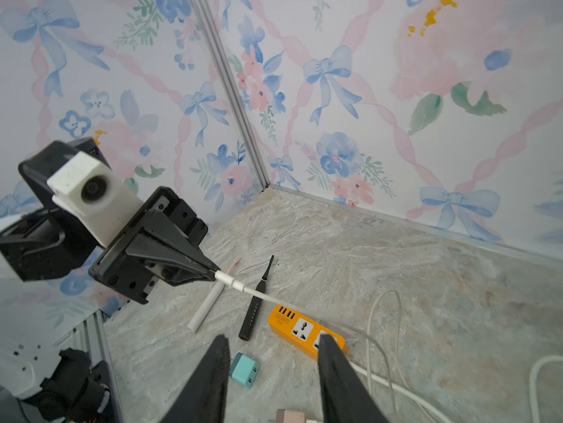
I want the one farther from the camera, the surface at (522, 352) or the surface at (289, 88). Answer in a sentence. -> Comparing the surface at (522, 352) with the surface at (289, 88), the object at greater depth is the surface at (289, 88).
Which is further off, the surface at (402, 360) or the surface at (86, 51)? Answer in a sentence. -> Of the pair the surface at (402, 360) and the surface at (86, 51), the one farther out is the surface at (86, 51).
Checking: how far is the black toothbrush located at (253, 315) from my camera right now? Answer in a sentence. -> In this image, the depth of the black toothbrush located at (253, 315) is roughly 0.542 m.
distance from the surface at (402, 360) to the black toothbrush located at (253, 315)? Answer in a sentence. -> In the real scene, the surface at (402, 360) and the black toothbrush located at (253, 315) are separated by 0.304 m, point to point.
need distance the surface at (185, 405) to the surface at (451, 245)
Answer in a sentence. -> The real-world distance between the surface at (185, 405) and the surface at (451, 245) is approximately 0.612 m.
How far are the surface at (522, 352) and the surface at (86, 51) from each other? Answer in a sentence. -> Measured in 3D, the distance from the surface at (522, 352) to the surface at (86, 51) is 1.059 m.
